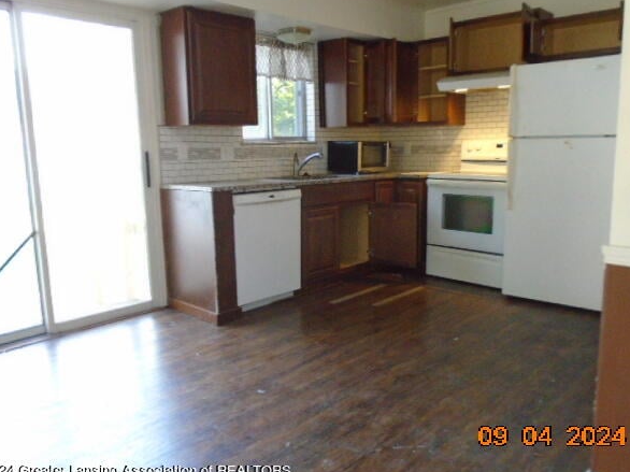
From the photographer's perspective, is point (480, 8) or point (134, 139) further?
point (480, 8)

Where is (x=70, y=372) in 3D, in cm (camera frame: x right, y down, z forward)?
(-133, 74, 292)

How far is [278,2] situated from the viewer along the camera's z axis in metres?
3.92

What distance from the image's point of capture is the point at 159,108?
3940mm

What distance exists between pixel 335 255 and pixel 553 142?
1.92 m

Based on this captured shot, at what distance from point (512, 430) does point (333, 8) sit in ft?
11.5

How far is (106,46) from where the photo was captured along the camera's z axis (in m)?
3.70

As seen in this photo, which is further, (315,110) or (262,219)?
(315,110)

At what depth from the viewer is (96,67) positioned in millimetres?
3666

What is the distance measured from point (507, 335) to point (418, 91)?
2.64 meters

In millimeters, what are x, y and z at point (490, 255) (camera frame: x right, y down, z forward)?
(1439, 158, 4341)

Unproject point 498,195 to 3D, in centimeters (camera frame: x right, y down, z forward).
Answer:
(145, -32, 420)

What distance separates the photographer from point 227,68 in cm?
387

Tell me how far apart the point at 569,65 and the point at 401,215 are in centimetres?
181

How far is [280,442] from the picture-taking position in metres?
2.20

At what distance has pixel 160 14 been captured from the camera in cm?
384

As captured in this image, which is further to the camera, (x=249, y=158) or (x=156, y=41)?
(x=249, y=158)

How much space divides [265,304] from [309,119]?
2.00 metres

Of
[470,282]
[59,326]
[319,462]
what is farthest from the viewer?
[470,282]

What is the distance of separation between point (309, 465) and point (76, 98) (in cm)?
285

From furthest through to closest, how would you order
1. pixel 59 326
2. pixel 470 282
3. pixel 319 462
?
1. pixel 470 282
2. pixel 59 326
3. pixel 319 462

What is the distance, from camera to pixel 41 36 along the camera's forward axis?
133 inches

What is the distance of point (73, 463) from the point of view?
2.08 meters
